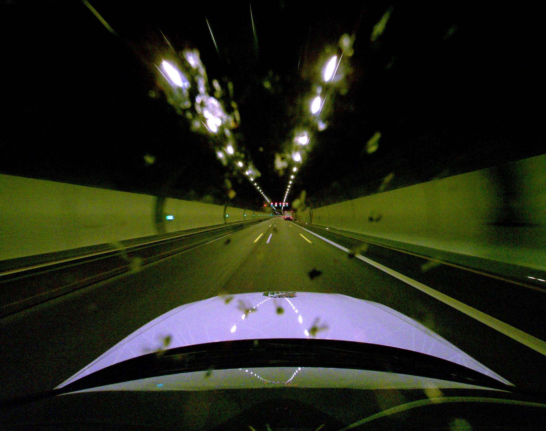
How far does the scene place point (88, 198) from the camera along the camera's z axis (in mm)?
10433

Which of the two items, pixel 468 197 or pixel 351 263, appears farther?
pixel 468 197

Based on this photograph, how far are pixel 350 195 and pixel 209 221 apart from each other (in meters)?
18.8

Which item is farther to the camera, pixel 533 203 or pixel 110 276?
pixel 533 203

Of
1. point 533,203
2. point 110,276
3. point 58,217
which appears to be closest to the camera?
point 110,276

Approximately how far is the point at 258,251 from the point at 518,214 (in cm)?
844

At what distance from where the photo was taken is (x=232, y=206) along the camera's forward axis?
4075 centimetres

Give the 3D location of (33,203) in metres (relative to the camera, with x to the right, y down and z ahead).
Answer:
(-9.69, -0.43, 8.13)

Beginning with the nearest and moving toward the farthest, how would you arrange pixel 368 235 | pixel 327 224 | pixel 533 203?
pixel 533 203
pixel 368 235
pixel 327 224

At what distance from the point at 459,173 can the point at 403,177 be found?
10.6ft

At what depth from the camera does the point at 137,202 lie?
14.0m

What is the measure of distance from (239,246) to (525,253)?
9910mm

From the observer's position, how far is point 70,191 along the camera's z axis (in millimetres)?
9458

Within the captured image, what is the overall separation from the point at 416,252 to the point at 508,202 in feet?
9.84

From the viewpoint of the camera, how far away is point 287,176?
106 feet

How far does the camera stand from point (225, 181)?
2745cm

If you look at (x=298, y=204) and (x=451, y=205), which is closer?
(x=451, y=205)

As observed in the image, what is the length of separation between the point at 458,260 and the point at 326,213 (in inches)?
956

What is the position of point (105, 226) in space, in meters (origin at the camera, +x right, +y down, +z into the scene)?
(-9.58, 0.68, 11.42)

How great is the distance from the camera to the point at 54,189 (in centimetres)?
878

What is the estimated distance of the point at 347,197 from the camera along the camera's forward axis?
20.2 meters

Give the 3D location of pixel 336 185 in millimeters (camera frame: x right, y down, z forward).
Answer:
(6147, -2949, 21070)

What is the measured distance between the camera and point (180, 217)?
20130 millimetres
